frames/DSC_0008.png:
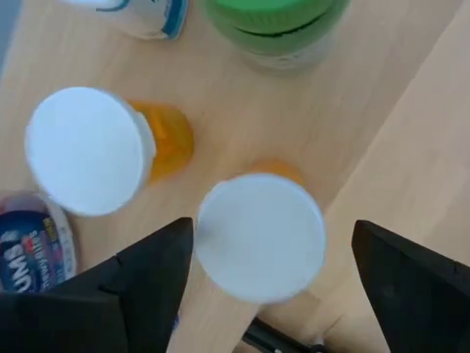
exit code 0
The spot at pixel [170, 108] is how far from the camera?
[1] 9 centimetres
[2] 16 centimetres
[2] 16 centimetres

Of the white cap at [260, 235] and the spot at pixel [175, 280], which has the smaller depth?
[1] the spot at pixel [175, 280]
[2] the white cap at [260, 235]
[1] the spot at pixel [175, 280]

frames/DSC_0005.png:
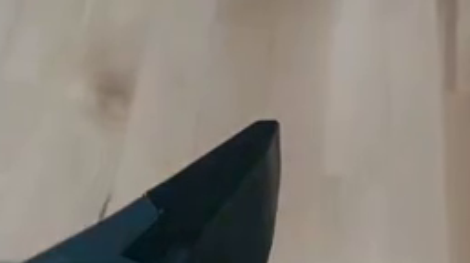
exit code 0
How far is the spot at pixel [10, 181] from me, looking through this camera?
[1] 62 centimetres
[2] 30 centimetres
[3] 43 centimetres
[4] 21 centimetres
[3] 43 centimetres

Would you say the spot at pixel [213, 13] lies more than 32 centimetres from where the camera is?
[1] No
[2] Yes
[2] Yes

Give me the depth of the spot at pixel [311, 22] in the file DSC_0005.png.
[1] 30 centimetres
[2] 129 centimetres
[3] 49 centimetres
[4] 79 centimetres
[3] 49 centimetres

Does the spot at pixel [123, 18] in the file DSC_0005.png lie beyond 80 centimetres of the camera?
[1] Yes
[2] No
[2] No

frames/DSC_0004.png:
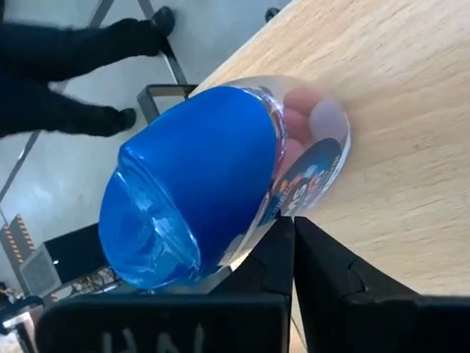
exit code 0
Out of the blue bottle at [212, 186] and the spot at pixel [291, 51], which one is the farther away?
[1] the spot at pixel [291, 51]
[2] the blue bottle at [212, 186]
[1] the spot at pixel [291, 51]

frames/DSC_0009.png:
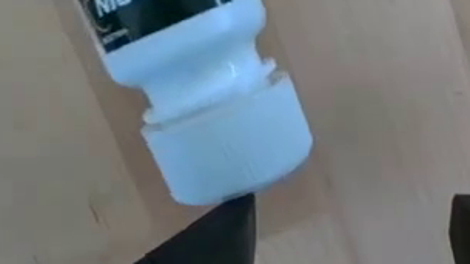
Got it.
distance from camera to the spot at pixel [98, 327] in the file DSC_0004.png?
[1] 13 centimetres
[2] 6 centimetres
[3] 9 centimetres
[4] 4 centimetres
[4] 4 centimetres

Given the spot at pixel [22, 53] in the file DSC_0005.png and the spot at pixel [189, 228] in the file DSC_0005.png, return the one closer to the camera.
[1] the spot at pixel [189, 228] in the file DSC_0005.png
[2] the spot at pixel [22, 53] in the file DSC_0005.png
[1] the spot at pixel [189, 228] in the file DSC_0005.png

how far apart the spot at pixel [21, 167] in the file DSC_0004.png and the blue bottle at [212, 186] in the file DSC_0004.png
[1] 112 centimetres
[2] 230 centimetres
[2] 230 centimetres

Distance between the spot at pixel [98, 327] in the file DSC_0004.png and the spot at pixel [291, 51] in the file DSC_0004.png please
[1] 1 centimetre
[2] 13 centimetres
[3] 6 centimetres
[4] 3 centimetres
[2] 13 centimetres

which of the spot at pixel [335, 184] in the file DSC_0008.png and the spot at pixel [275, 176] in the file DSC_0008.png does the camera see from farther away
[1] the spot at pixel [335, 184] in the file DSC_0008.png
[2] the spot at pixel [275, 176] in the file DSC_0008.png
[1] the spot at pixel [335, 184] in the file DSC_0008.png

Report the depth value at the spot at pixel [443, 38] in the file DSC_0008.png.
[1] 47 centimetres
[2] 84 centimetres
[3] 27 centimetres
[3] 27 centimetres

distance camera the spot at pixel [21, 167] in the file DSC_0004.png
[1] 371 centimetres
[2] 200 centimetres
[2] 200 centimetres

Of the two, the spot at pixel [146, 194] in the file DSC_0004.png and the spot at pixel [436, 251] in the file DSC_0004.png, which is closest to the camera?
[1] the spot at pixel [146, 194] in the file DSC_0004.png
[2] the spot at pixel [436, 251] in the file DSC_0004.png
[1] the spot at pixel [146, 194] in the file DSC_0004.png

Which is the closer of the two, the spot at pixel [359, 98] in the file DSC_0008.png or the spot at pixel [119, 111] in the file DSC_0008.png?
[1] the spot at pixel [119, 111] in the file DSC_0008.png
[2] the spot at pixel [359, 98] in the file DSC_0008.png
[1] the spot at pixel [119, 111] in the file DSC_0008.png

